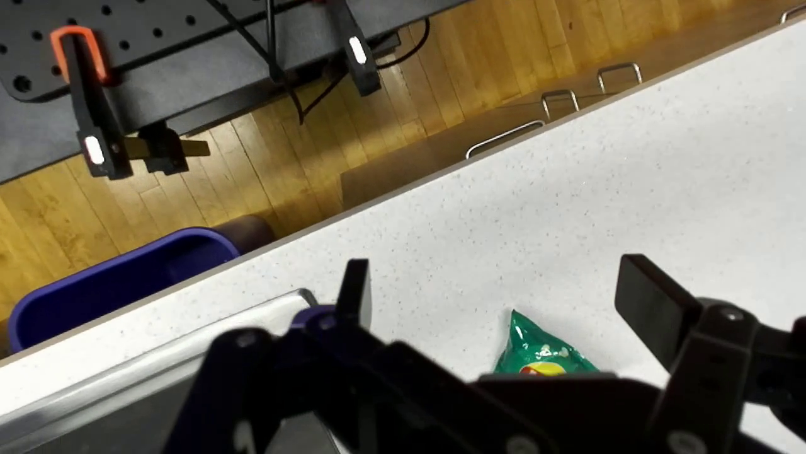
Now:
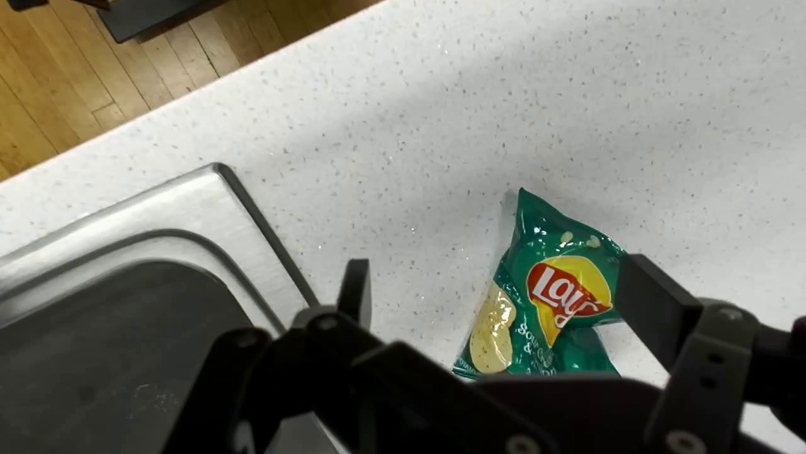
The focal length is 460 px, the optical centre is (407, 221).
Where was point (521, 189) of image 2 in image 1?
[513, 310]
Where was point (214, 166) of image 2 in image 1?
[300, 291]
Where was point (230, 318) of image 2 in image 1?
hidden
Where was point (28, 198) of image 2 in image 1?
[172, 311]
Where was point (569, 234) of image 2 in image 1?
[547, 346]
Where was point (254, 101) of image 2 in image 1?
[331, 248]
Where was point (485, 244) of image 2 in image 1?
[486, 347]
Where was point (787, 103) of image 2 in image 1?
[702, 250]
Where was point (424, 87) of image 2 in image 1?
[447, 239]
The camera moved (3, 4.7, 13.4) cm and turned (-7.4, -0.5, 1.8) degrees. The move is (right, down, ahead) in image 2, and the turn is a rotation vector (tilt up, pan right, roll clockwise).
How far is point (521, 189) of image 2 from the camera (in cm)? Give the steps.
Match in image 1: (513, 310)
Lens distortion: small
Corrected for the turn = (513, 310) rotated by (7.4, 0.5, -1.8) degrees = (517, 246)
Shift in y = 246 − 189 = 57 px
Pixels from centre = 246 − 221 = 25 px
Depth = (focal length × move down − pixels from centre × move ahead) ÷ shift = (460 × 4.7 − 25 × 13.4) ÷ 57 = (2162 − 335) ÷ 57 = 1827 ÷ 57 = 32.1 cm
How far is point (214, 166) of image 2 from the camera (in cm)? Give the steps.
Match in image 1: (300, 291)
Lens distortion: small
Corrected for the turn = (300, 291) rotated by (7.4, 0.5, -1.8) degrees = (307, 234)
Shift in x = 307 − 214 = 93 px
Pixels from centre = 307 − 407 = -100 px
Depth = (focal length × move right − pixels from centre × move ahead) ÷ shift = (460 × 3 − (-100) × 13.4) ÷ 93 = (1380 − (-1340)) ÷ 93 = 2720 ÷ 93 = 29.2 cm
